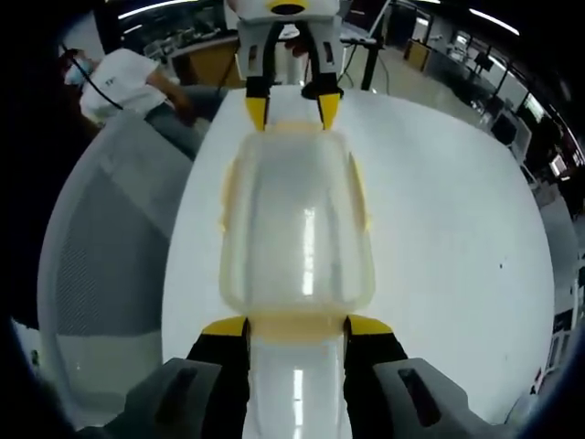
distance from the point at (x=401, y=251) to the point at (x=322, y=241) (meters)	0.129
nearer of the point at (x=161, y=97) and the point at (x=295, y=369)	point at (x=295, y=369)
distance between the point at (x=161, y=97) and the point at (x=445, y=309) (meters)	1.212
